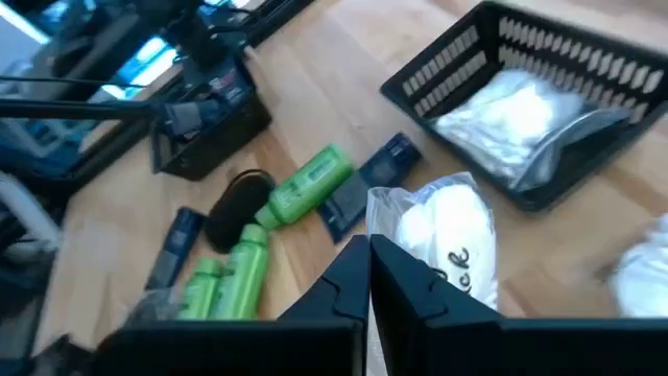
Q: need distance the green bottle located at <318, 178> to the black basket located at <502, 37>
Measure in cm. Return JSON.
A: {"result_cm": 18.8}
